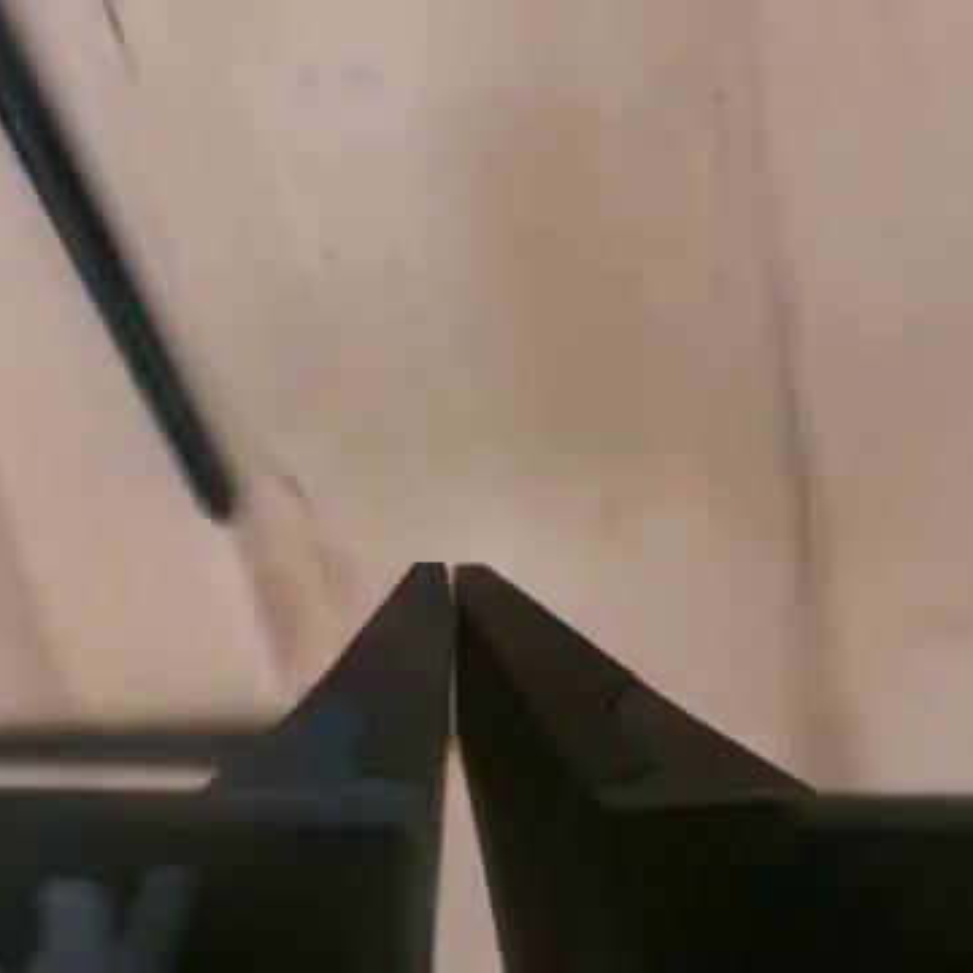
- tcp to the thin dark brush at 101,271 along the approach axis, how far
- approx. 4.7 cm
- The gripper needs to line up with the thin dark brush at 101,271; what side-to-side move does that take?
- left: 5.4 cm
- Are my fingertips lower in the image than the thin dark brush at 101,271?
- yes
